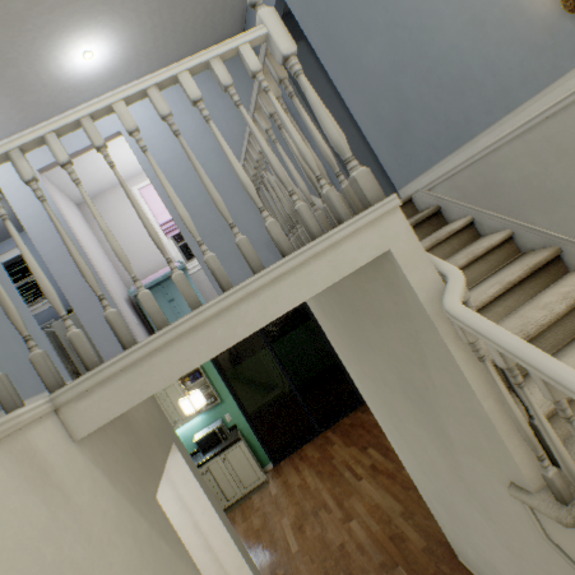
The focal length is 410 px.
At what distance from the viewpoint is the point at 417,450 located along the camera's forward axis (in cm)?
265

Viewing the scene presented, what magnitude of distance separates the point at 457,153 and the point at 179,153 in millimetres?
2773

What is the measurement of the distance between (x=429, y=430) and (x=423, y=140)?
1.95 metres

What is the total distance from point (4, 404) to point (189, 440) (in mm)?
5784

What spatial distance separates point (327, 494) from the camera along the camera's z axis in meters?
5.17

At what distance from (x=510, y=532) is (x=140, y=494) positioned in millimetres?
1731

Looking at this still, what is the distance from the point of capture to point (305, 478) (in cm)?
585

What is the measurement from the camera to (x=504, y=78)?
214 centimetres

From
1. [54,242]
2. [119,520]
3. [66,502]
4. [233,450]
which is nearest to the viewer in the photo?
[66,502]

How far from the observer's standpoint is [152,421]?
228 centimetres

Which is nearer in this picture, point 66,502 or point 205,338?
point 66,502

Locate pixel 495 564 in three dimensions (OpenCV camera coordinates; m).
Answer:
(1.24, 1.66, 2.47)

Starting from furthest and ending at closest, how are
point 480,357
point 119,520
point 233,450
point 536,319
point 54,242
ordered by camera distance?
1. point 233,450
2. point 54,242
3. point 536,319
4. point 480,357
5. point 119,520

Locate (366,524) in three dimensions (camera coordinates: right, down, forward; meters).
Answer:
(0.81, 2.44, 4.23)

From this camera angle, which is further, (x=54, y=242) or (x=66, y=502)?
(x=54, y=242)

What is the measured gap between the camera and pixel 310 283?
1470 mm

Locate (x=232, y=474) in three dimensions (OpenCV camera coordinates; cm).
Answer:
(-83, 283, 617)

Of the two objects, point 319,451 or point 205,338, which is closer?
point 205,338

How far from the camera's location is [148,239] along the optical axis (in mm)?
6275

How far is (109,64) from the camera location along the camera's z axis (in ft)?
12.4

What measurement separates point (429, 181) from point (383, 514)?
3342 mm

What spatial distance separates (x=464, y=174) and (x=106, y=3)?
3.02 meters

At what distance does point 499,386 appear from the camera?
1.45m
